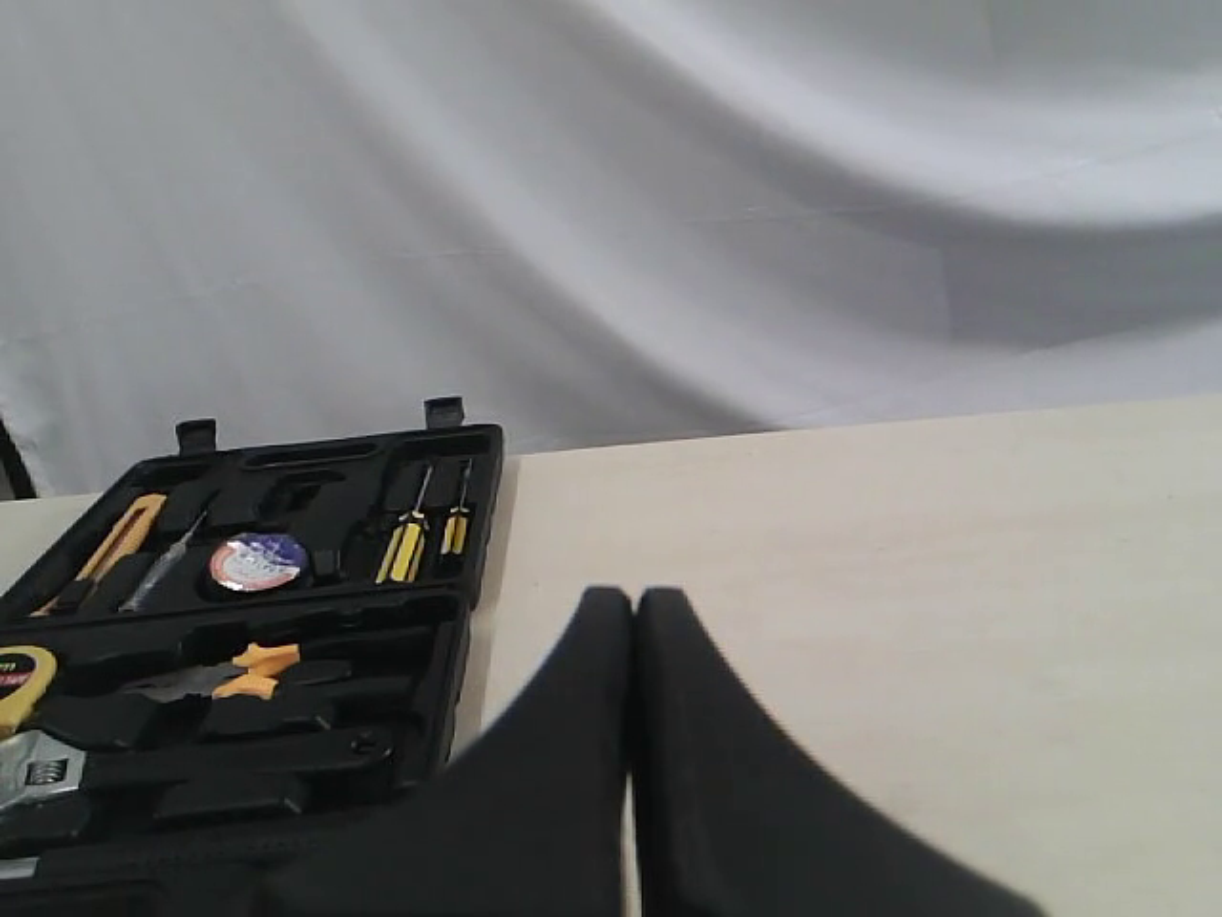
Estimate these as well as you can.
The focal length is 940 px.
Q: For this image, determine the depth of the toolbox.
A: 18 inches
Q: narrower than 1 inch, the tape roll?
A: no
